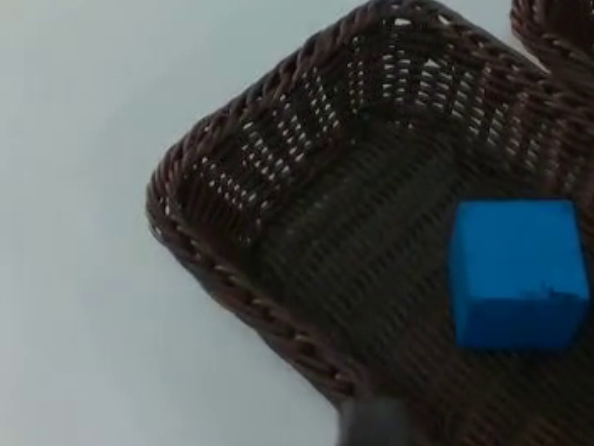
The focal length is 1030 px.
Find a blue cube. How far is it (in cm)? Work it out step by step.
Pixel: (517, 267)
Endpoints: (519, 200), (519, 348)
Size in pixels = 348 − 200 = 148 px
True size ≈ 6.8 cm
Depth = focal length × true size ÷ size in pixels = 1030 × 6.8 ÷ 148 = 47.3 cm
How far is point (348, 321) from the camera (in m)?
0.482
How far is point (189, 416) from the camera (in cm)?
47.3
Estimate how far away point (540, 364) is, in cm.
46.8
